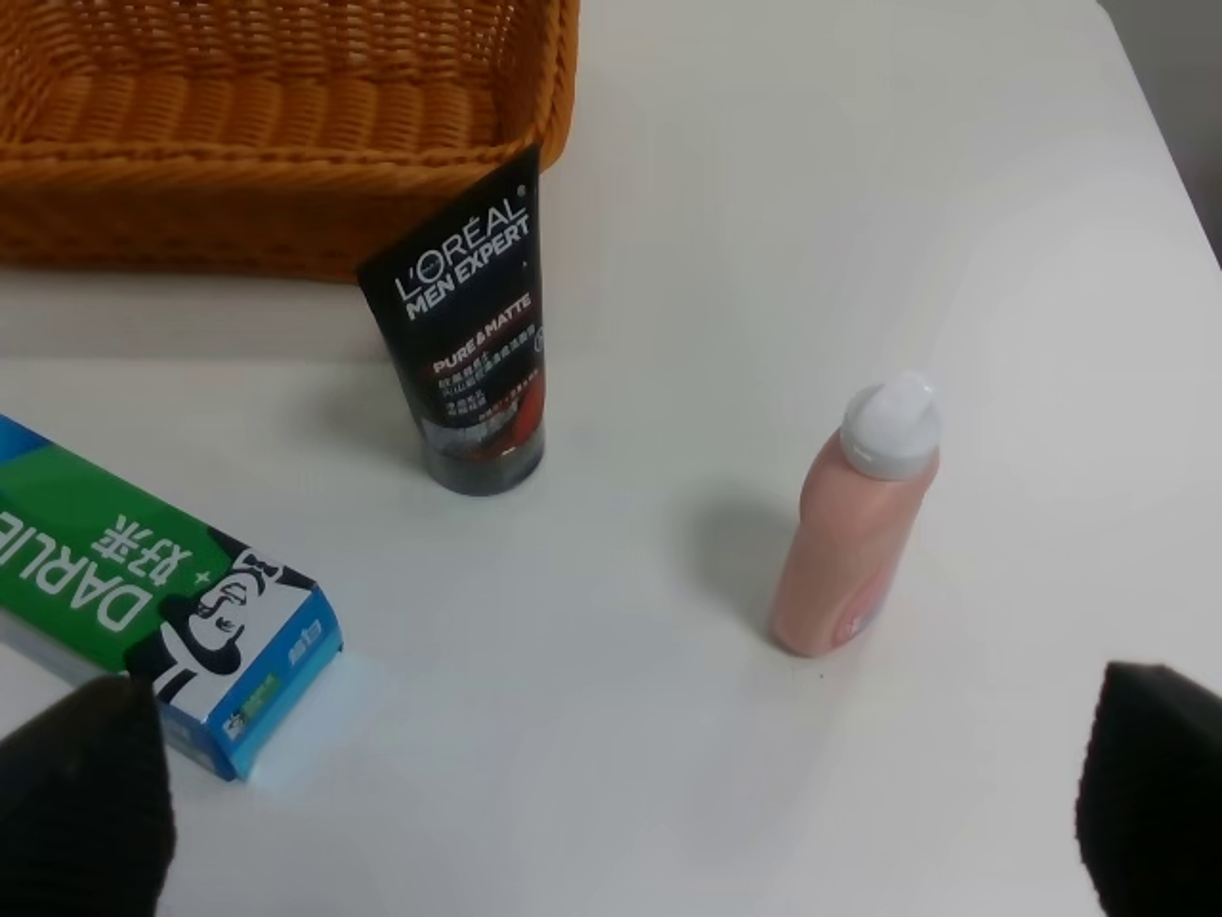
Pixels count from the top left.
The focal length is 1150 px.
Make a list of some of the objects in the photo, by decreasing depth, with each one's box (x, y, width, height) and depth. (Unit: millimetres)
- brown wicker basket: [0, 0, 579, 279], 547 mm
- green toothpaste box: [0, 415, 342, 364], 377 mm
- black facial cleanser tube: [359, 147, 185, 348], 372 mm
- pink bottle: [771, 373, 170, 284], 339 mm

